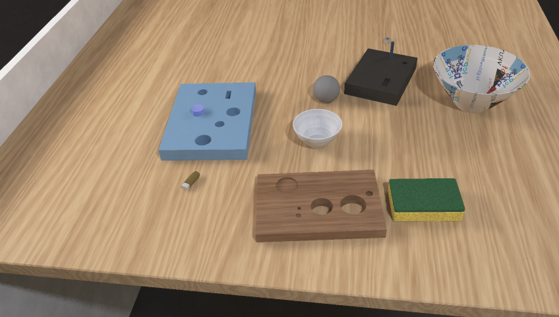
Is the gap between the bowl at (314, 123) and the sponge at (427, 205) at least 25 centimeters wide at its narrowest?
nope
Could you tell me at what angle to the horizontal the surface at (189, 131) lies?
roughly 0°
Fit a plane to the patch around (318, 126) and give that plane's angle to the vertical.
roughly 37°
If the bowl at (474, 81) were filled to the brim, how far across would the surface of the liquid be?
roughly 17 centimeters
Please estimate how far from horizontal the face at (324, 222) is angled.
roughly 0°
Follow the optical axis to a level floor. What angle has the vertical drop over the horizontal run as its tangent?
roughly 42°
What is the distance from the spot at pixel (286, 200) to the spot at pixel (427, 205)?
roughly 22 centimeters
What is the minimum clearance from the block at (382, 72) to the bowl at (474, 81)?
roughly 7 centimeters
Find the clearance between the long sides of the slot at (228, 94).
roughly 1 centimeter
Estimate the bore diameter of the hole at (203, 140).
roughly 3 centimeters
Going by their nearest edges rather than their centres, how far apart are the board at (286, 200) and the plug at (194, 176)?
roughly 11 centimeters
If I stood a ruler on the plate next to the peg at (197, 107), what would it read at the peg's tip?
roughly 1 centimeter
